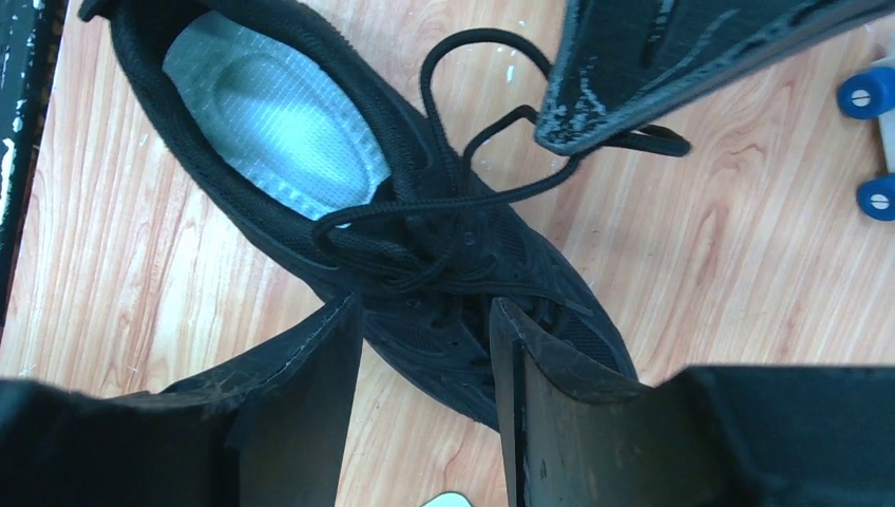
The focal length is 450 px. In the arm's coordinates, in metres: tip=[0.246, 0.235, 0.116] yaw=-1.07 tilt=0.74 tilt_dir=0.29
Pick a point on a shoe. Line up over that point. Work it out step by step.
Shoe: pixel (334, 173)
Where the gripper would land: (421, 299)
Error right in the image ≈ -0.031 m
Error up in the image ≈ 0.044 m
Image right, in the arm's axes = (cos(yaw), sin(yaw)) = (cos(-1.07), sin(-1.07)) = (0.480, -0.877)
Image up, in the arm's axes = (-sin(yaw), cos(yaw)) = (0.877, 0.480)
Move = error right × image right + error up × image up = -0.031 × (0.480, -0.877) + 0.044 × (0.877, 0.480) = (0.024, 0.048) m
New position = tip + move = (0.246, 0.235) + (0.024, 0.048) = (0.270, 0.283) m
Distance to move = √(0.024² + 0.048²) = 0.054 m
Lined up before moving (within 0.02 m)? 0.054 ≥ 0.02, so no
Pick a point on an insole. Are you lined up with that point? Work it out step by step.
Insole: pixel (281, 121)
Where the gripper would land: (421, 299)
Error right in the image ≈ -0.051 m
Error up in the image ≈ 0.065 m
Image right, in the arm's axes = (cos(yaw), sin(yaw)) = (cos(-1.07), sin(-1.07)) = (0.480, -0.877)
Image up, in the arm's axes = (-sin(yaw), cos(yaw)) = (0.877, 0.480)
Move = error right × image right + error up × image up = -0.051 × (0.480, -0.877) + 0.065 × (0.877, 0.480) = (0.033, 0.076) m
New position = tip + move = (0.246, 0.235) + (0.033, 0.076) = (0.279, 0.311) m
Distance to move = √(0.033² + 0.076²) = 0.083 m
Lined up (within 0.02 m)? 0.083 ≥ 0.02, so no
